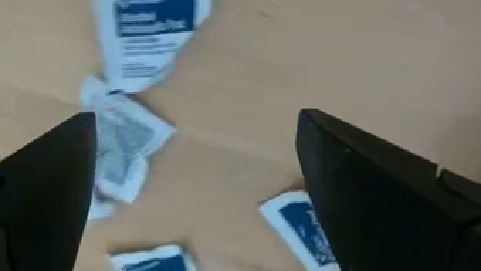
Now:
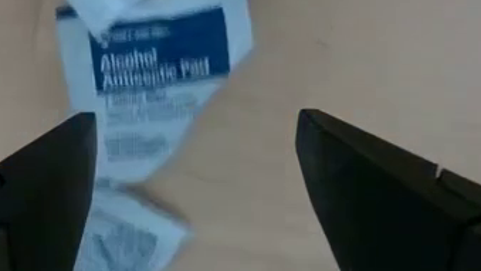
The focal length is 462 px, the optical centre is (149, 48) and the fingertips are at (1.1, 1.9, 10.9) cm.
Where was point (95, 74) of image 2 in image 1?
[116, 24]
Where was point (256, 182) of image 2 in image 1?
[218, 99]
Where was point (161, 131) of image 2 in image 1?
[155, 61]
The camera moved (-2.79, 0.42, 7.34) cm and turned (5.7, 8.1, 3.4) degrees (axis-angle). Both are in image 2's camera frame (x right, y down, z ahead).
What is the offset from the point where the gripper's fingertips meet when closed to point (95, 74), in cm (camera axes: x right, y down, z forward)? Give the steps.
Match in image 1: (116, 24)
Lens distortion: small
With the camera's turn undone = (116, 24) rotated by (-5.7, -8.1, -3.4) degrees = (49, 74)
Parallax in x = 49 - 95 = -46 px
Pixels from centre = 49 - 149 = -100 px
Depth = (focal length · move right - pixels from centre · move ahead) / parallax = (462 · (-2.79) - (-100) · 7.34) / (-46) = (-1288.98 - (-734)) / (-46) = -554.98 / (-46) = 12.1 cm
Right of the camera = (x - centre x) · depth / focal length = (95 - 149) · 12.1 / 462 = -1.4 cm
Down from the camera = (y - centre y) · depth / focal length = (74 - 48) · 12.1 / 462 = 0.7 cm
From the fingertips = (right, down, depth) - fingertips = (-1.4, 0.7, 12.1) - (1.1, 1.9, 10.9) = (-2.5, -1.2, 1.2) cm
Between the fingers? no
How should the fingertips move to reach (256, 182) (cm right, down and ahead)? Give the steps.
Match in image 1: (218, 99)
Lens distortion: small
With the camera's turn undone = (218, 99) rotated by (-5.7, -8.1, -3.4) degrees = (157, 143)
Parallax in x = 157 - 256 = -99 px
Pixels from centre = 157 - 149 = 8 px
Depth = (focal length · move right - pixels from centre · move ahead) / parallax = (462 · (-2.79) - 8 · 7.34) / (-99) = (-1288.98 - 58.72) / (-99) = -1347.7 / (-99) = 13.6 cm
Right of the camera = (x - centre x) · depth / focal length = (256 - 149) · 13.6 / 462 = 3.1 cm
Down from the camera = (y - centre y) · depth / focal length = (182 - 48) · 13.6 / 462 = 3.9 cm
From the fingertips = (right, down, depth) - fingertips = (3.1, 3.9, 13.6) - (1.1, 1.9, 10.9) = (2.0, 2.0, 2.7) cm
Between the fingers? no
